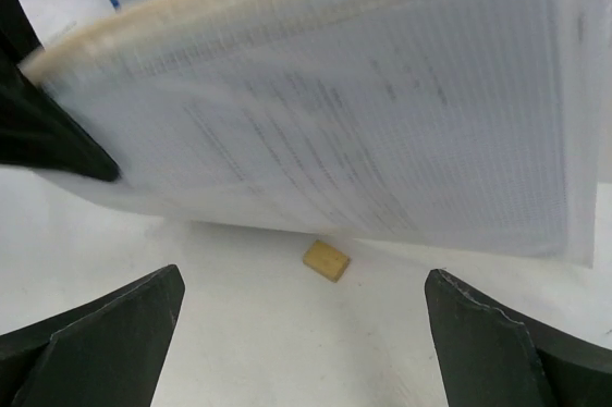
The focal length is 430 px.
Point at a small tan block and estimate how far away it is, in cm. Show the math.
Pixel: (328, 259)
Edges: (309, 248), (344, 271)
Apparent size = sqrt((344 - 309)**2 + (271 - 248)**2) = 42 px
Real size ~ 3.5 cm
Depth = focal length * real size / apparent size = 430 * 3.5 / 42 = 35.8 cm
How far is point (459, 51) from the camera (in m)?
0.143
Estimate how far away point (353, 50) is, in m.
0.153
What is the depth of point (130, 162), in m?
0.251
